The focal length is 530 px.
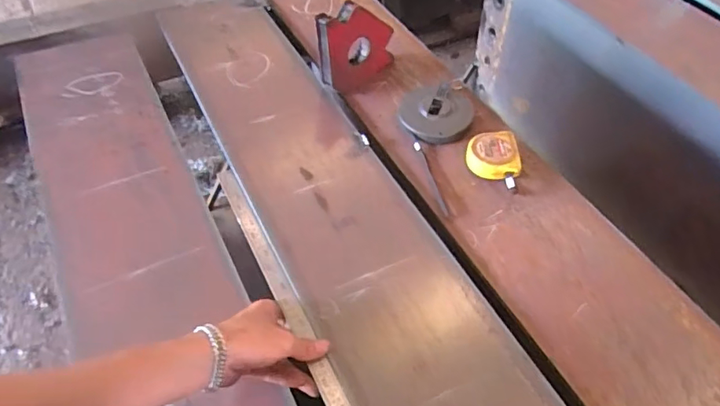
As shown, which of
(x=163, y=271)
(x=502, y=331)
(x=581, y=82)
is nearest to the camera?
(x=502, y=331)

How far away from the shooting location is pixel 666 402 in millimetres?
517

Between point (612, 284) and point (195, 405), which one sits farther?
point (612, 284)

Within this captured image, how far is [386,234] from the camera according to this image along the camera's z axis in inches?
24.85

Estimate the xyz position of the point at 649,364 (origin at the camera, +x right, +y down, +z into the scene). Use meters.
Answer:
(0.296, 0.165, 0.541)

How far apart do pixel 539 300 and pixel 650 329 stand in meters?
0.114

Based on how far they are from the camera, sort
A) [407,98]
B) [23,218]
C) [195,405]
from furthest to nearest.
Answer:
1. [23,218]
2. [407,98]
3. [195,405]

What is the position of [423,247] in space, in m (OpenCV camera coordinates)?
(0.074, 0.052, 0.621)

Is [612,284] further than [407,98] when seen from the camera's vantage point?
No

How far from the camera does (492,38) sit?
4.637ft

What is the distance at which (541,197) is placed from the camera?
2.261 ft

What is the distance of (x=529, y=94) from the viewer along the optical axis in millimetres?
1450

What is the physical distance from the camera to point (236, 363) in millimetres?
446

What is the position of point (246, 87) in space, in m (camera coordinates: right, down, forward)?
(-0.174, -0.176, 0.809)

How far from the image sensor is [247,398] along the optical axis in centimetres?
51.6

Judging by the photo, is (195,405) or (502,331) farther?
(502,331)

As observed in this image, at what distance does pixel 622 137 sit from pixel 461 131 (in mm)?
664

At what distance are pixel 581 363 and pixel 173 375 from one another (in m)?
0.396

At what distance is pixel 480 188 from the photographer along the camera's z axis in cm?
69.6

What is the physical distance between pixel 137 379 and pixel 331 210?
30.9 centimetres

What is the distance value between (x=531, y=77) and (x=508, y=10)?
0.652 ft

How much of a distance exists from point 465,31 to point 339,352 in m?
2.399

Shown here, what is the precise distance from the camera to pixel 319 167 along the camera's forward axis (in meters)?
0.709
